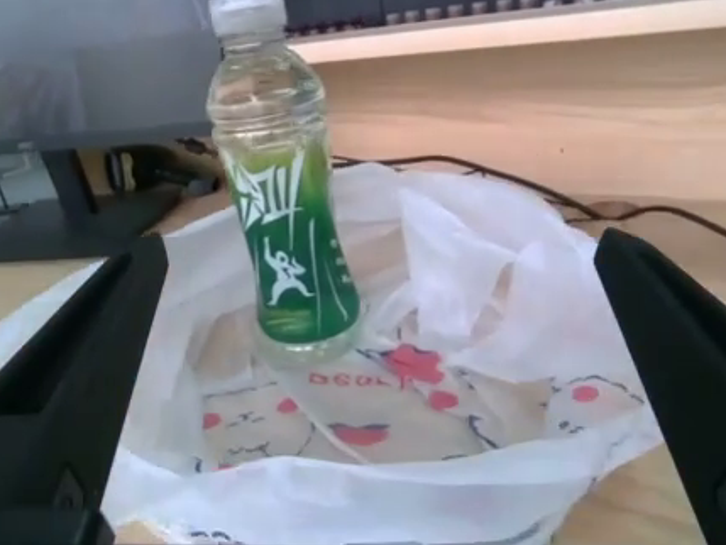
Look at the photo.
<question>Depth reading at the bottle at pixel (x=281, y=195)?</question>
<answer>31.1cm</answer>
<question>From where the camera is, is the spot at (x=576, y=100) the more distant one compared to the bag at pixel (x=517, y=305)? Reply YES or NO.</question>
<answer>YES</answer>
<question>Which of these is closer to the viewer: the spot at (x=564, y=349) or the spot at (x=649, y=51)?</question>
<answer>The spot at (x=564, y=349)</answer>
<question>Camera-to-spot at (x=718, y=60) range?</question>
<answer>45.8cm</answer>
<question>Tell me the distance from the camera to the spot at (x=229, y=388).</question>
<answer>34.6cm</answer>
<question>Estimate how far the bag at pixel (x=517, y=305) lies from the bottle at pixel (x=281, y=195) in the physical scene.</question>
<answer>14.6cm</answer>
<question>If I'm looking through this camera, how far away is the spot at (x=706, y=173)?</question>
<answer>50.0cm</answer>
<question>How far from the camera would you say the spot at (x=329, y=276) is?</question>
<answer>34.2cm</answer>
